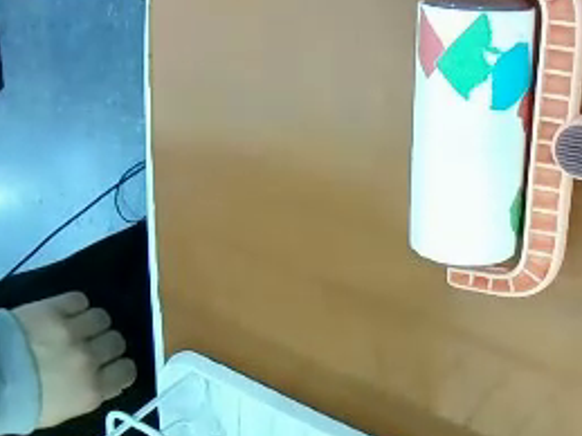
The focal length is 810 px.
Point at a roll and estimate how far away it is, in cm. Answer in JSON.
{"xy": [475, 30], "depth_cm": 28.3}
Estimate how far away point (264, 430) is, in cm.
45.4
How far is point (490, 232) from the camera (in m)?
0.319
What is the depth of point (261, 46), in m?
0.388
